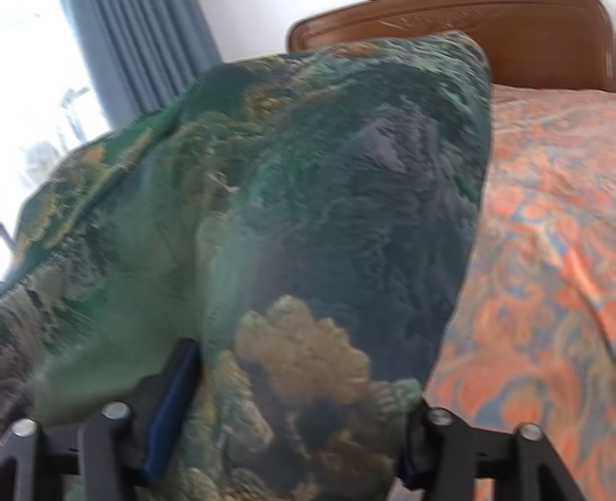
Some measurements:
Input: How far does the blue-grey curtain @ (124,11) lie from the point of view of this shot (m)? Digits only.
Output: 1.42
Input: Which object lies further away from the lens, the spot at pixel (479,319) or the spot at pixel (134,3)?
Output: spot at pixel (134,3)
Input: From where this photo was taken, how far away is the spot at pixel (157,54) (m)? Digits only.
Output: 1.66
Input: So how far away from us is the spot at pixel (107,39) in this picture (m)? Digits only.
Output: 1.38
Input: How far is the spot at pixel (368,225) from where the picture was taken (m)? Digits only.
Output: 0.08
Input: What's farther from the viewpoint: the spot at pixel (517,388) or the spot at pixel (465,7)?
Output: spot at pixel (465,7)
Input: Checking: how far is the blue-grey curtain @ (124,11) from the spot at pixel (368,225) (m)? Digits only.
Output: 2.29
